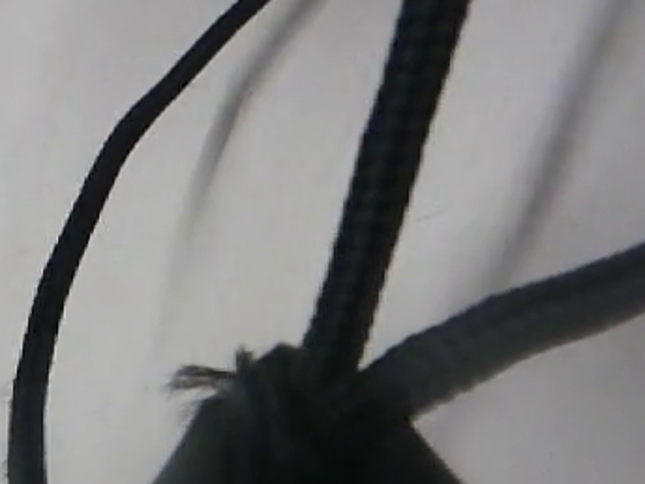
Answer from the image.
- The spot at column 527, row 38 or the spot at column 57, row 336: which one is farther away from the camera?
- The spot at column 57, row 336
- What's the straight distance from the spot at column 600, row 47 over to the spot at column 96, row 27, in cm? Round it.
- 14 cm
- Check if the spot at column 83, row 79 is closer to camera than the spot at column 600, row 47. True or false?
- False
